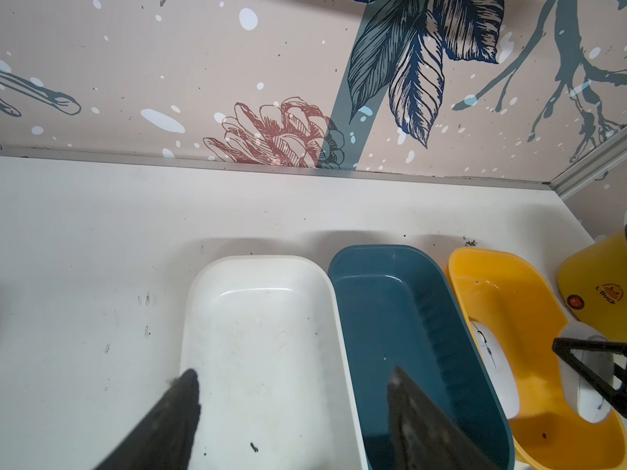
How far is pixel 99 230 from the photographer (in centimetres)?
33.8

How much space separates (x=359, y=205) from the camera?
0.496 metres

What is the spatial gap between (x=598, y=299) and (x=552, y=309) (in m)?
0.111

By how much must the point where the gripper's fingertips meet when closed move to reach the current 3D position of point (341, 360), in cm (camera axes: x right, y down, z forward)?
(3.5, 7.1, 18.0)

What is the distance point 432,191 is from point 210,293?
480 millimetres

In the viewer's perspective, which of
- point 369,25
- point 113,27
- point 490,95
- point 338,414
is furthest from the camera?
point 490,95

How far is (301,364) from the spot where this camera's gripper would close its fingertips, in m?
0.247

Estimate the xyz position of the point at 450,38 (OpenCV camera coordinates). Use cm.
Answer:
(20.3, -27.7, 41.0)

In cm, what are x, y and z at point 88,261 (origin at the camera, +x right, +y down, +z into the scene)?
(-28.8, 3.2, 31.5)

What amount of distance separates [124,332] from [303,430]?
225 mm

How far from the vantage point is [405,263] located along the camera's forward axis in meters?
0.396

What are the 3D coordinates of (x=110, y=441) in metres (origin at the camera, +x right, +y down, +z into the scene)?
(-0.196, 0.186, 0.241)

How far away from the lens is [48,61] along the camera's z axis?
31.4 cm

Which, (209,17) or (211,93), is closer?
(209,17)

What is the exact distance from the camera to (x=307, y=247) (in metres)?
0.418

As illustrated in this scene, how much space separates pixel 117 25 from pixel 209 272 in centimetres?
31.2

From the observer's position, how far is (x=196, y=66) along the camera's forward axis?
1.184ft

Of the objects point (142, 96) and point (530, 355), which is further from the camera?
point (530, 355)

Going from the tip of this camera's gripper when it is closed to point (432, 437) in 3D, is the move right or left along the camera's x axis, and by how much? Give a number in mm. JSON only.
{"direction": "right", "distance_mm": 38}

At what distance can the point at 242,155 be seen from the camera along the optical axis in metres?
0.491

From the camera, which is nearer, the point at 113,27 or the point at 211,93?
the point at 113,27

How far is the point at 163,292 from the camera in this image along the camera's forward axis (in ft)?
1.056

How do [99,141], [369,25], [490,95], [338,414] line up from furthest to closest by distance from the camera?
[490,95] → [99,141] → [369,25] → [338,414]

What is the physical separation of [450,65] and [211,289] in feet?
1.594

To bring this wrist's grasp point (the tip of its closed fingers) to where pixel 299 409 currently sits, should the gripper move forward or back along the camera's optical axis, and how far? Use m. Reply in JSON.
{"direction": "forward", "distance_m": 0.202}

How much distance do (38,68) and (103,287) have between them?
11.40 inches

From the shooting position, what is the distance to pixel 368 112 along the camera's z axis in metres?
0.480
